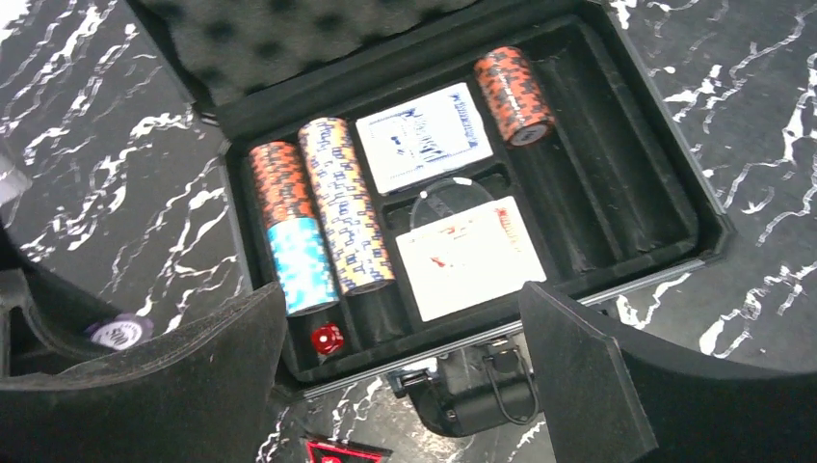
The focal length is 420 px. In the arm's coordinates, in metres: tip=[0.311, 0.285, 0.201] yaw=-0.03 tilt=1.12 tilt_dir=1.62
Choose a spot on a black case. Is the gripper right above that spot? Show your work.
Black case: pixel (628, 224)
Spot straight below the gripper: (439, 314)
Error right in the image ≈ 0.140 m
Error up in the image ≈ 0.063 m
Image right, in the arm's axes = (cos(yaw), sin(yaw)) = (cos(-0.03), sin(-0.03)) = (1.000, -0.030)
Image up, in the arm's axes = (-sin(yaw), cos(yaw)) = (0.030, 1.000)
Move = error right × image right + error up × image up = 0.140 × (1.000, -0.030) + 0.063 × (0.030, 1.000) = (0.142, 0.059) m
Goal = tip + move = (0.311, 0.285) + (0.142, 0.059) = (0.453, 0.344) m
Length of the move = √(0.142² + 0.059²) = 0.154 m
Lined up (within 0.02 m)? 0.154 ≥ 0.02, so no
